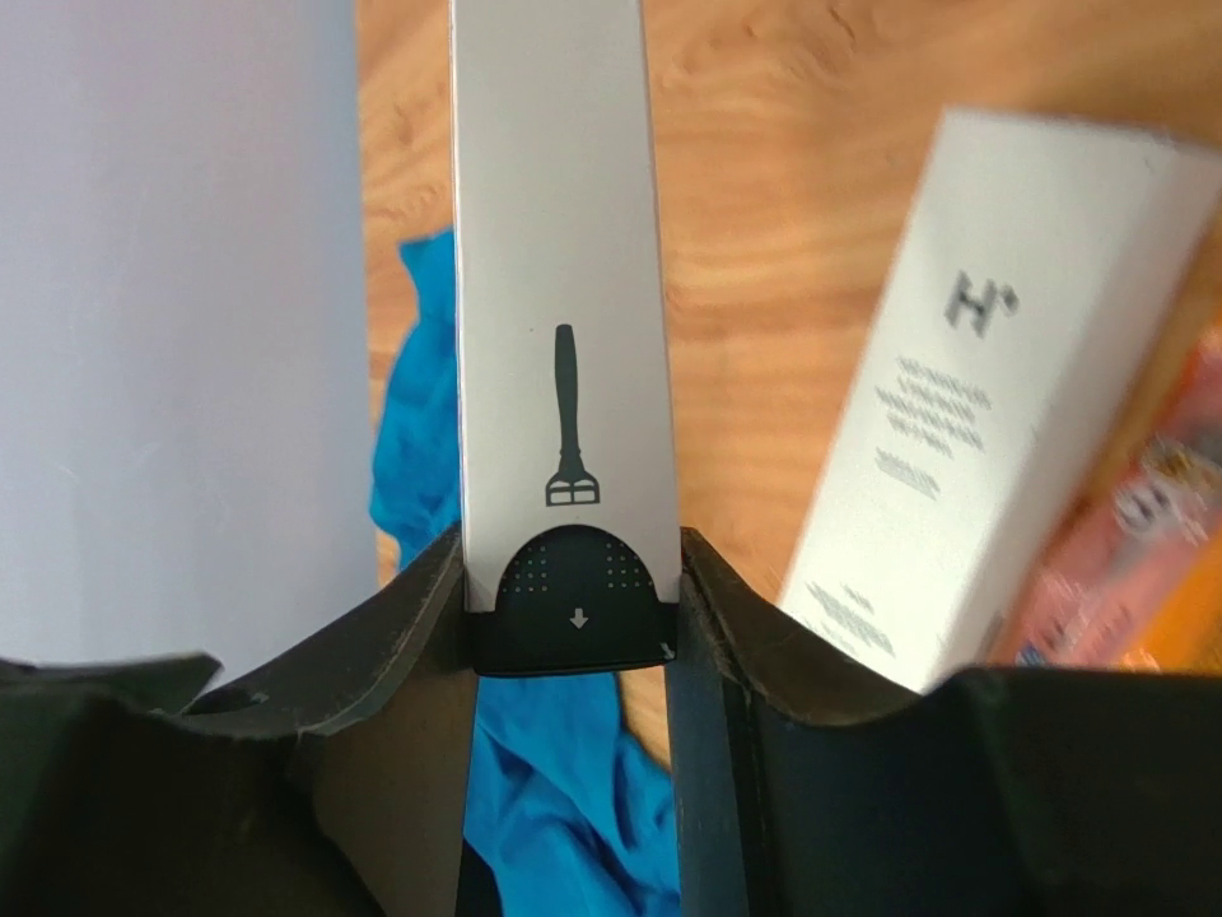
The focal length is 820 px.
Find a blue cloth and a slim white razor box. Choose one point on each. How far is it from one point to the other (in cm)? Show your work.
Blue cloth: at (570, 804), depth ≈ 44.8 cm
Slim white razor box: at (1063, 205), depth ≈ 18.7 cm
Gap across the image ≈ 27.2 cm
Depth gap = 44.8 - 18.7 = 26.1 cm
Straight-line distance = √(gap across the image² + depth gap²) = √(27.2² + 26.1²) = 37.7 cm
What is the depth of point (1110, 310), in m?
0.185
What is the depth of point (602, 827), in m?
0.406
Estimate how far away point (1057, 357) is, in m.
0.191
